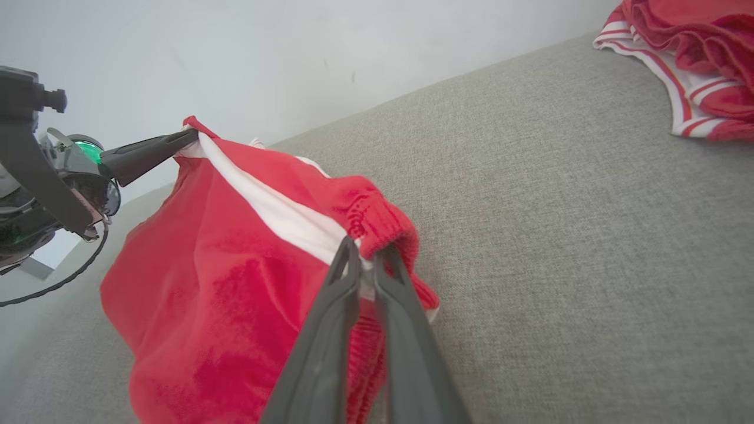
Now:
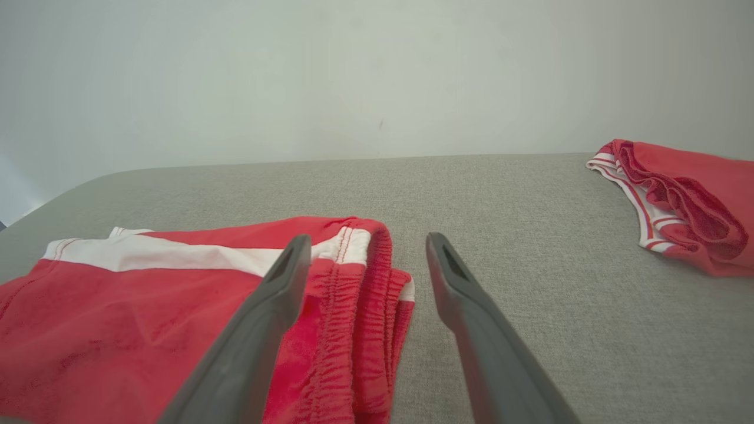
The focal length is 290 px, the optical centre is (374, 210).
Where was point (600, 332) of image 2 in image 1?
[617, 277]
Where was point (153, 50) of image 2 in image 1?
[109, 74]
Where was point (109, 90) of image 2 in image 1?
[93, 127]
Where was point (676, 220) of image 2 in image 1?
[724, 83]
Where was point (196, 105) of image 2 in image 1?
[169, 116]
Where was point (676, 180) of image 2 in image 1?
[716, 24]
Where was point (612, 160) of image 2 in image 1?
[626, 28]
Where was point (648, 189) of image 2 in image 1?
[677, 52]
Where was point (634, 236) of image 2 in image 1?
[664, 123]
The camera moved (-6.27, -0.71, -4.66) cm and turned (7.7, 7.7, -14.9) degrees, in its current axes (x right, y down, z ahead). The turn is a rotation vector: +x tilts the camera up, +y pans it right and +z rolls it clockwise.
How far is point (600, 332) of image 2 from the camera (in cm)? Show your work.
Match in image 1: (617, 277)
Lens distortion: too large to triangulate
Depth by eye ≈ 16.6 cm
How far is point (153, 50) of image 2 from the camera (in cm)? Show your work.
Match in image 1: (109, 74)
Lens distortion: too large to triangulate
Depth by eye ≈ 53.3 cm
